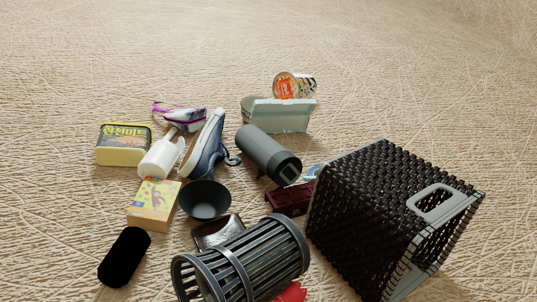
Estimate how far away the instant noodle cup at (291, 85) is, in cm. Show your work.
Endpoints: (272, 85), (316, 85)
Physical size ≈ 15.7 cm
Apparent size = 316 - 272 = 44 px
Focal length ≈ 380 px
Depth = focal length × physical size / apparent size = 380 × 15.7 / 44 = 135.6 cm
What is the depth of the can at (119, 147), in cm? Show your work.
Endpoints: (96, 142), (151, 142)
Physical size ≈ 14.5 cm
Apparent size = 151 - 96 = 55 px
Depth = focal length × physical size / apparent size = 380 × 14.5 / 55 = 100.2 cm
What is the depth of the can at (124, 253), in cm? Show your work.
Endpoints: (142, 228), (106, 285)
Physical size ≈ 13.4 cm
Apparent size = √((142 - 106)² + (285 - 228)²) = 67 px
Depth = focal length × physical size / apparent size = 380 × 13.4 / 67 = 76.0 cm
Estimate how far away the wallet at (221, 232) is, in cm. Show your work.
Endpoints: (194, 241), (241, 219)
Physical size ≈ 11.4 cm
Apparent size = √((241 - 194)² + (241 - 219)²) = 52 px
Depth = focal length × physical size / apparent size = 380 × 11.4 / 52 = 83.3 cm
